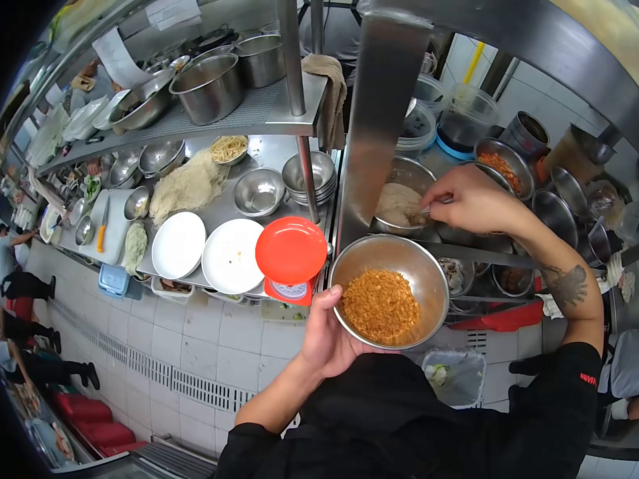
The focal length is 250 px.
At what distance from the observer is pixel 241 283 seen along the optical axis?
2.230ft

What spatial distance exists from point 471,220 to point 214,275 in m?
0.665

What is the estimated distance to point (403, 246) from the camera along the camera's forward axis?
1.076ft

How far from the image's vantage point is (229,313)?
147.2 centimetres

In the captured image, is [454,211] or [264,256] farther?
[264,256]

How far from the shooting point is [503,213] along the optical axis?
0.205m

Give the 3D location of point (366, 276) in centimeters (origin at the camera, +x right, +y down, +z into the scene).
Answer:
(6.5, 5.2, 33.9)

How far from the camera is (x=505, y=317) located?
0.873 m

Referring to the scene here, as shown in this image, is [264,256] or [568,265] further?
[264,256]

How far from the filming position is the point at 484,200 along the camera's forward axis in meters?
0.214

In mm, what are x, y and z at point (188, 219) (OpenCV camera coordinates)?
(-439, -69, 740)

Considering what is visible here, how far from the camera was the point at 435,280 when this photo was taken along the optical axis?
0.993 feet

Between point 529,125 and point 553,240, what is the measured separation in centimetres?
40.1

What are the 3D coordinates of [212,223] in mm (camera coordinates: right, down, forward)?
(-373, -56, 800)

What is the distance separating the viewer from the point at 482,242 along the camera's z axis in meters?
0.351

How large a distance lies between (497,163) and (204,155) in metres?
0.909

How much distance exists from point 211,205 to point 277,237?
17.00 inches

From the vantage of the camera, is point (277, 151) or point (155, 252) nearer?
point (155, 252)

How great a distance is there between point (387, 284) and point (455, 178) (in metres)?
0.163

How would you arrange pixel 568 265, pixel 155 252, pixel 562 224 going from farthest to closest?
pixel 155 252 → pixel 562 224 → pixel 568 265

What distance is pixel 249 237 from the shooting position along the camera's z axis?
2.433 ft

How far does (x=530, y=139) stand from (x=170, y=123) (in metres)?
0.789

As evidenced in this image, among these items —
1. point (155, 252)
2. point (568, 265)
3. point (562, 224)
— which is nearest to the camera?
point (568, 265)
